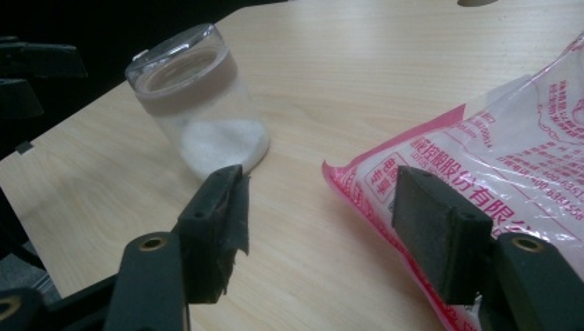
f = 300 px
Query: Quick check: how far is the surface at [68, 178] from the surface at [291, 14]?
a: 65 inches b: 33 inches c: 17 inches
Result: c
Query: Quick check: how far is the surface at [535, 148] from the surface at [346, 59]?
a: 22 inches b: 15 inches c: 7 inches d: 10 inches
Result: d
Query: Quick check: how far is the surface at [314, 22] from the surface at [500, 28]?
a: 33 inches b: 6 inches c: 10 inches d: 18 inches
Result: c
